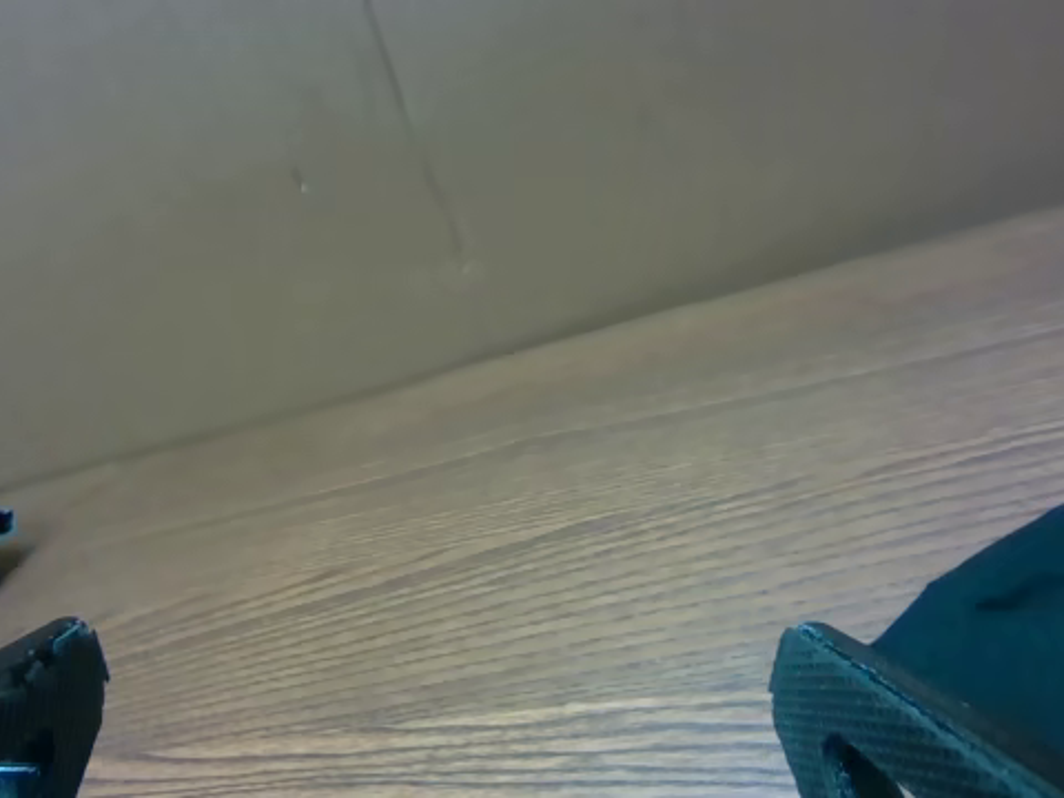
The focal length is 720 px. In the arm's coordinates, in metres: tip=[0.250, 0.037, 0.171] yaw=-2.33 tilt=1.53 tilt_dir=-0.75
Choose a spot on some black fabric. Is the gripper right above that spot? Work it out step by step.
Black fabric: pixel (1022, 632)
Going straight down, the gripper lands: below the image
Gap right in the image ≈ 0.152 m
Gap up in the image ≈ 0.117 m
Image right, in the arm's axes = (cos(yaw), sin(yaw)) = (cos(-2.33), sin(-2.33)) = (-0.688, -0.725)
Image up, in the arm's axes = (-sin(yaw), cos(yaw)) = (0.725, -0.688)
Move = gap right × image right + gap up × image up = 0.152 × (-0.688, -0.725) + 0.117 × (0.725, -0.688) = (-0.020, -0.191) m
Goal = tip + move = (0.250, 0.037) + (-0.020, -0.191) = (0.230, -0.154) m
Distance to move = √((-0.020)² + (-0.191)²) = 0.192 m
Lined up (within 0.02 m)? 0.192 ≥ 0.02, so no
